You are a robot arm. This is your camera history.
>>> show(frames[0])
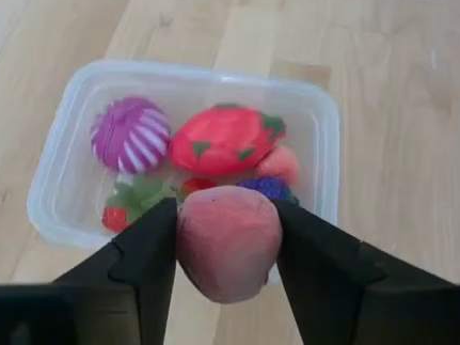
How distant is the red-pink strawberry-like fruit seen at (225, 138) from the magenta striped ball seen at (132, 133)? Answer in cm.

6.0 cm.

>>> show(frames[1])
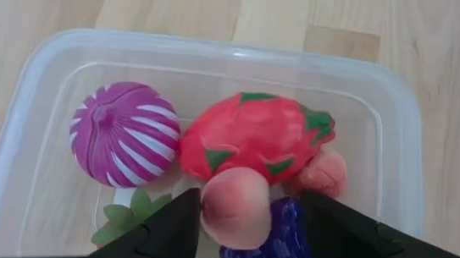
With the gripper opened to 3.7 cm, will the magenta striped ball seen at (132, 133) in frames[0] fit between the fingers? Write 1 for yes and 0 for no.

0

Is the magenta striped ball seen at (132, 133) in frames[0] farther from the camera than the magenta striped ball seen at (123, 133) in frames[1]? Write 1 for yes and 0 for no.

1

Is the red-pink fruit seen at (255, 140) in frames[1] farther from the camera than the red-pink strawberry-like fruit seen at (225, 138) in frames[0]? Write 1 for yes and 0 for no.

0

